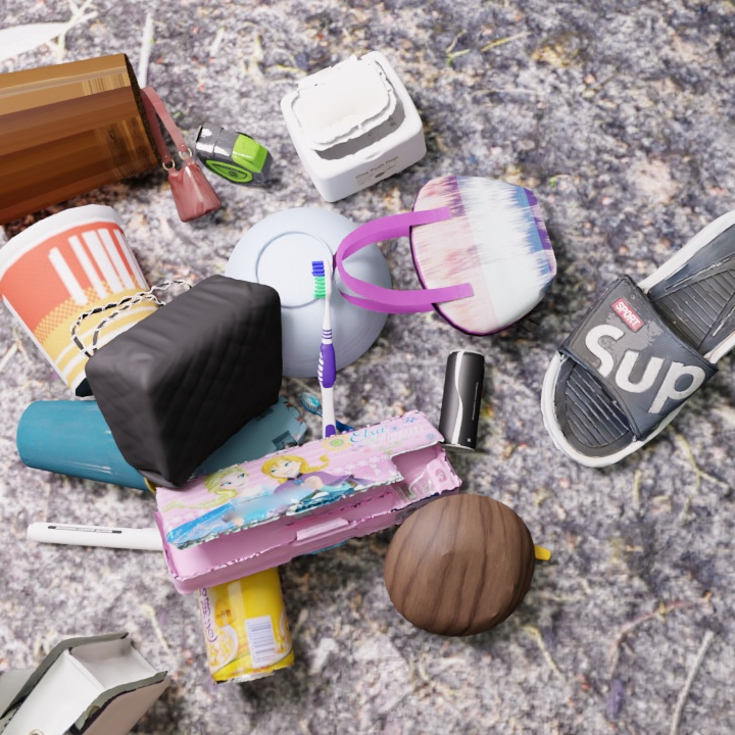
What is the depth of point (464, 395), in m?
0.752
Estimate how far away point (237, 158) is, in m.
0.816
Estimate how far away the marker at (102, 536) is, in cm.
79.4
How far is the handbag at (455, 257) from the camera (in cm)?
75.0
